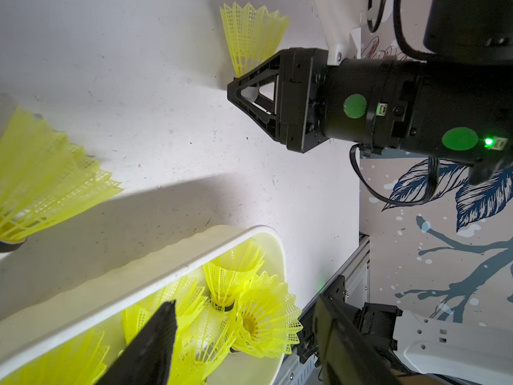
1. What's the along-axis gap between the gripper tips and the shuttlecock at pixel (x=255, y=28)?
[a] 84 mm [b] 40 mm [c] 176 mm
c
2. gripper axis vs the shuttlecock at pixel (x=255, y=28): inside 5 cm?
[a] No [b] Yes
a
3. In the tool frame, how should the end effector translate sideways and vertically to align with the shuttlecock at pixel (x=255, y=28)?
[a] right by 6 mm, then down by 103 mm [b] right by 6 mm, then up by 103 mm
b
